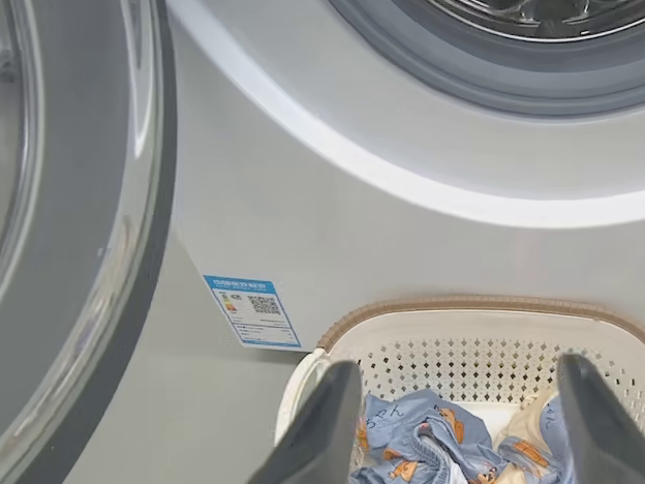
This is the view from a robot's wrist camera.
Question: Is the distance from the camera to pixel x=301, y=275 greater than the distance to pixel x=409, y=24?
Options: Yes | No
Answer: Yes

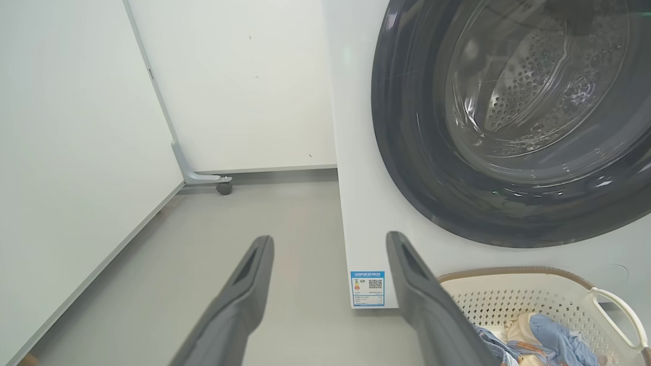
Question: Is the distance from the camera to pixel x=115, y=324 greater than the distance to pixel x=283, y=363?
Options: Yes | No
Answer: Yes

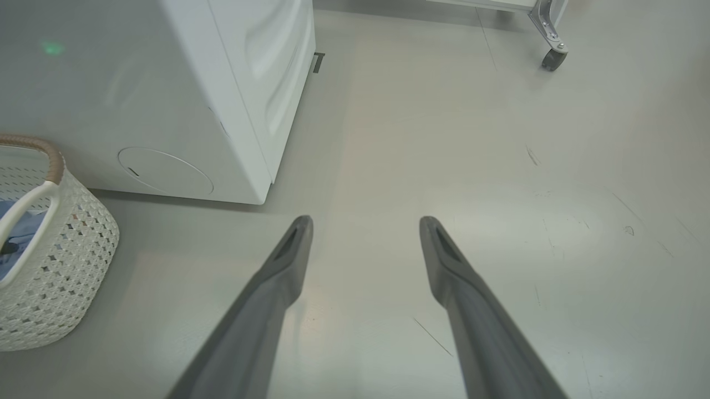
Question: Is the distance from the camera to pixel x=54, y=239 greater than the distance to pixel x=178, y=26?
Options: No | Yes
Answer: Yes

